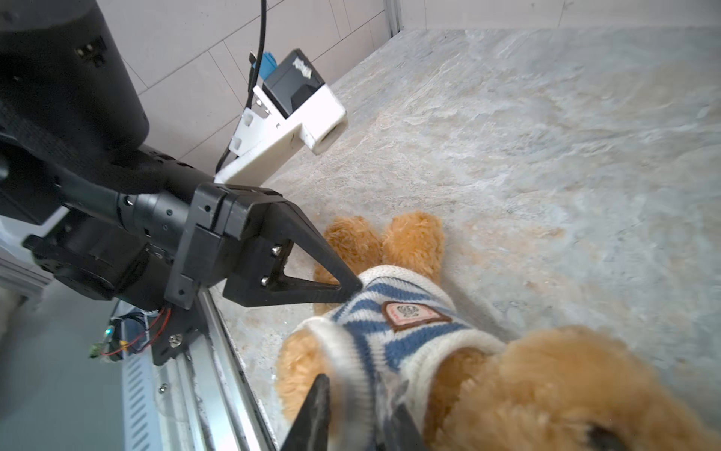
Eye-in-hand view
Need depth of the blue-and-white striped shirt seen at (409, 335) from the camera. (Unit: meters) Around 0.110 meters
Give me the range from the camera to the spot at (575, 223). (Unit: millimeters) Around 249 millimeters
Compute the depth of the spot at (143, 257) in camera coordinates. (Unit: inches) Around 12.9 inches
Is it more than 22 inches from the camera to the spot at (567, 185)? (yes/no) No
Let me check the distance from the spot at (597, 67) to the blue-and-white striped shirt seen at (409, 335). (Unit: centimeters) Around 49.4 centimeters
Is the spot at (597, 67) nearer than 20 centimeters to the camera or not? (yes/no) No
